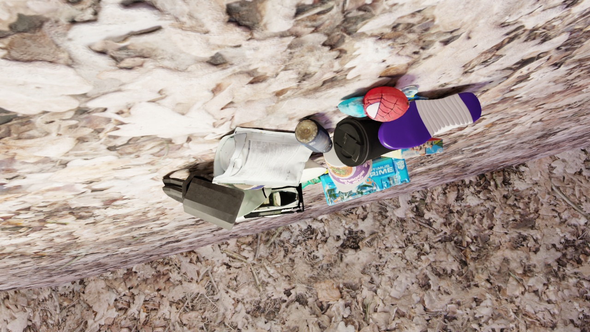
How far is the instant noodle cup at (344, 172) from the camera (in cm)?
108.0
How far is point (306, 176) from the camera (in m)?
1.119
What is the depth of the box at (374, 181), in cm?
122.5
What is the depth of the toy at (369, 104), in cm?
79.8
